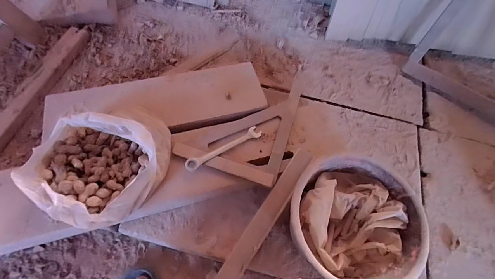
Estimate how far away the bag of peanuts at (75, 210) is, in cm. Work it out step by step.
Edges: (148, 111), (51, 218)
Real size ≈ 28.0 cm
Apparent size = √((148 - 51)² + (218 - 111)²) = 144 px
Focal length ≈ 260 px
Depth = focal length · real size / apparent size = 260 · 28.0 / 144 = 50.6 cm
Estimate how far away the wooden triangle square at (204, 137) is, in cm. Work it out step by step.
Edges: (171, 147), (306, 79)
Real size ≈ 35.5 cm
Apparent size = √((306 - 171)² + (147 - 79)²) = 151 px
Depth = focal length · real size / apparent size = 260 · 35.5 / 151 = 61.1 cm
